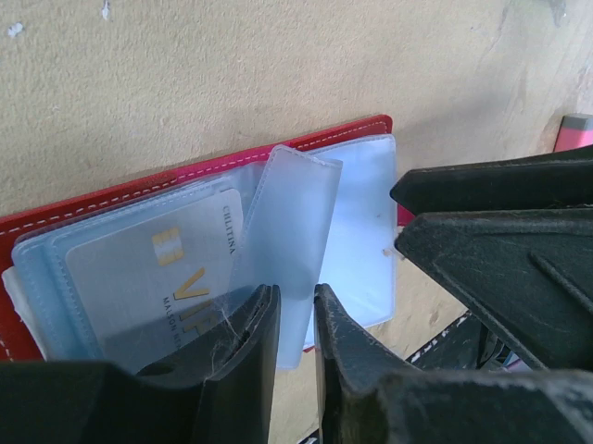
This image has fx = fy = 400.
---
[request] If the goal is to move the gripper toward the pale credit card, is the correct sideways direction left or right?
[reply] Left
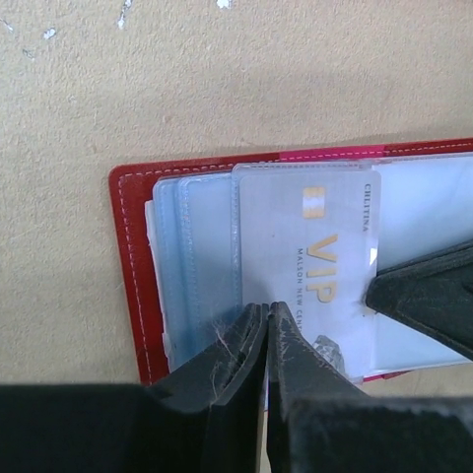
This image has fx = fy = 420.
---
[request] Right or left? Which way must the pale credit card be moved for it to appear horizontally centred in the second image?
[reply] Left
